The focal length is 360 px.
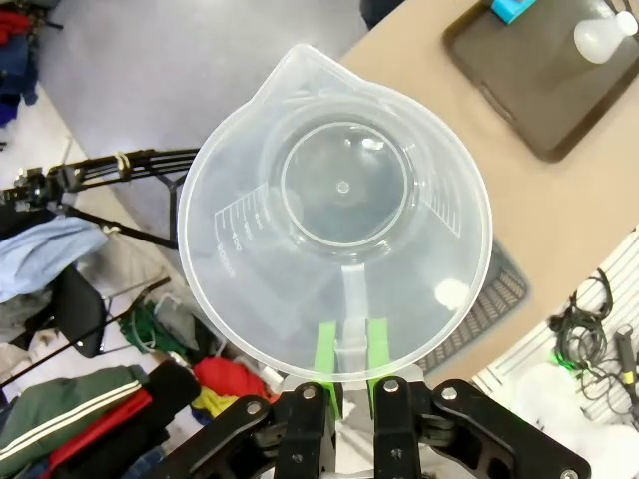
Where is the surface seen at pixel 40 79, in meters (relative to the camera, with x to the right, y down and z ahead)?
(-1.917, -1.128, 1.734)

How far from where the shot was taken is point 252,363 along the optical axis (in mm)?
1628

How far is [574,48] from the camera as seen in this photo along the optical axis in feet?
1.522

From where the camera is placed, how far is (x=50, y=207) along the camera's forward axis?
2.727ft

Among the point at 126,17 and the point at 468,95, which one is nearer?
the point at 468,95

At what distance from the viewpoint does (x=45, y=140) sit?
1.809 metres

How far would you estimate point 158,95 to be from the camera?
1.590 m

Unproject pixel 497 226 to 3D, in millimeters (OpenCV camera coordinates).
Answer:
(303, -33, 578)

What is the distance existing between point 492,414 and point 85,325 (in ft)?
6.141

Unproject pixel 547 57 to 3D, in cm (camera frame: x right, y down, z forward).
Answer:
(39.0, -32.5, 48.2)

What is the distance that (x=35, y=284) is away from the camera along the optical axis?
1314 millimetres

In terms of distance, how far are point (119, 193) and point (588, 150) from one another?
2.064 m

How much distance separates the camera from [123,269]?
1861mm

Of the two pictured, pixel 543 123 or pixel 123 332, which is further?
pixel 123 332

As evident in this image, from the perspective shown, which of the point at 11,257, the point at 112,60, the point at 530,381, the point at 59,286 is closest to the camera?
the point at 530,381

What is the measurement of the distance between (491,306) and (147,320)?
1660mm

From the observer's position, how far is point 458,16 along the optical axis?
502 millimetres

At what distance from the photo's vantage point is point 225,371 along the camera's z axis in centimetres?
160.6

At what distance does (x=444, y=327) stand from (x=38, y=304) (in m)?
2.019

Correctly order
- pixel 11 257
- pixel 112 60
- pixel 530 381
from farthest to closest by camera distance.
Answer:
pixel 112 60 > pixel 11 257 > pixel 530 381

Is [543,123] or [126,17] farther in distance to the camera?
[126,17]

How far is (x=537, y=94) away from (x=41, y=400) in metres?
1.474

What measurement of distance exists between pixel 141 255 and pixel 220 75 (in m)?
1.040
